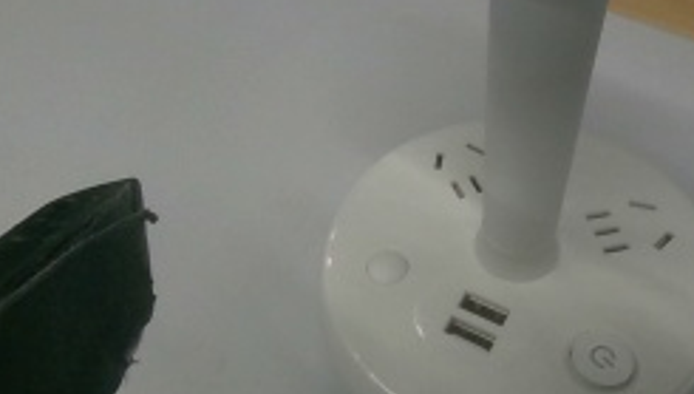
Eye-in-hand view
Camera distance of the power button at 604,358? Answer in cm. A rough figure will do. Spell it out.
fifteen centimetres
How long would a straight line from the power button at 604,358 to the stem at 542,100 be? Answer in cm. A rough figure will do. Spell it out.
seven centimetres
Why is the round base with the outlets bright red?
The round base isn't red; it's white.
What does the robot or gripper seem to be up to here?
Possibly reaching to press a button
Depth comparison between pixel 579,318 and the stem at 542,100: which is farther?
pixel 579,318
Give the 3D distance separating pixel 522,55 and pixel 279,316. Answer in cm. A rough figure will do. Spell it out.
thirteen centimetres
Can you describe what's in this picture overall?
A round white device with an upright pole sits on a pale surface. Its base has two USB ports, groups of outlet slots and a button with a power symbol. A dark green, pointed shape comes in from the left edge.
